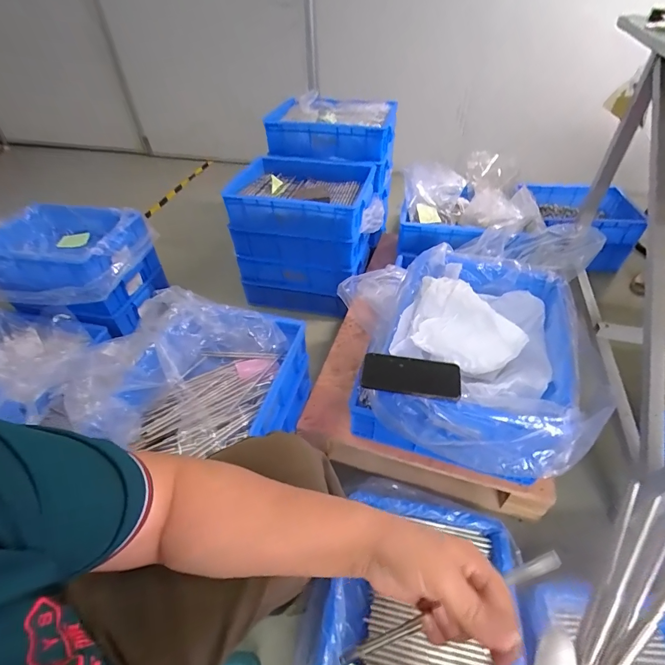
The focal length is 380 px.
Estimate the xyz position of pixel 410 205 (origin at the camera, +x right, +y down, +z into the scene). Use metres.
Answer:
(0.241, -0.390, 1.163)

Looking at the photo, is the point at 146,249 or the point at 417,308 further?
the point at 146,249

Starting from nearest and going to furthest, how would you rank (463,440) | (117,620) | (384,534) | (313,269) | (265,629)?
(384,534) → (117,620) → (463,440) → (265,629) → (313,269)

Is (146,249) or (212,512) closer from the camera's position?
(212,512)

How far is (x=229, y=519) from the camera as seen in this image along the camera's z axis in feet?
1.099

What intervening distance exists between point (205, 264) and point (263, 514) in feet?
4.126

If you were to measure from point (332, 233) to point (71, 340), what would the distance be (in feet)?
2.865

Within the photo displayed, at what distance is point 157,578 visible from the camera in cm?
34.9

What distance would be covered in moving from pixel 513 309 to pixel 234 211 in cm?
81.5

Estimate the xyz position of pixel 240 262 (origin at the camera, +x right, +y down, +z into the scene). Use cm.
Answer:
(-30.7, -23.5, 126.8)

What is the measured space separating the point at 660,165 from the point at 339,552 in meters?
1.163

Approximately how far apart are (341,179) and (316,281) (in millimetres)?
337

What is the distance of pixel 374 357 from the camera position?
2.220ft

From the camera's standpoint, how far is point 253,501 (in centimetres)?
34.0

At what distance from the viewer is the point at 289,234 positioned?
1.116 metres

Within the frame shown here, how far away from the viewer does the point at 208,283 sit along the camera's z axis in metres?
1.485

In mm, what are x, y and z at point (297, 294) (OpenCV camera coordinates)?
(-118, -129, 1279)

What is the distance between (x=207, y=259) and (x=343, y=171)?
0.607 m

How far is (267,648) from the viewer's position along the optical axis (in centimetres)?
69.1

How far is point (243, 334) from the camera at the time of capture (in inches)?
33.09

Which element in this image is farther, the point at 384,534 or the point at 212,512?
the point at 212,512

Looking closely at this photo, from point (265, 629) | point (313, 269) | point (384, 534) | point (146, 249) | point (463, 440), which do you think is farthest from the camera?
point (146, 249)

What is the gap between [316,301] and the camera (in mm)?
1272
